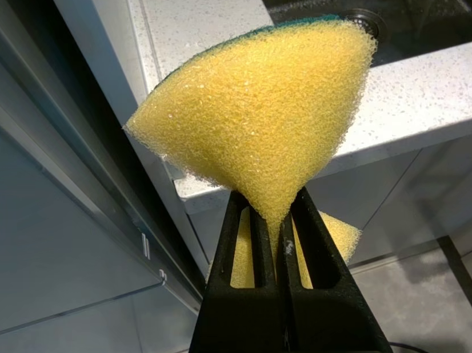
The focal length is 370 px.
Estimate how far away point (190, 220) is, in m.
0.433
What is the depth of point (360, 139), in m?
0.384
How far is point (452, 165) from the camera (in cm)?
53.3
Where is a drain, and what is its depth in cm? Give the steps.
Pixel: (359, 15)
Edges: (350, 9), (388, 35)
Size in pixels = sqrt((388 - 350)**2 + (35 - 9)**2) = 46 px
True size ~ 10.1 cm
Depth = focal length * true size / size in pixels = 370 * 10.1 / 46 = 81.2 cm
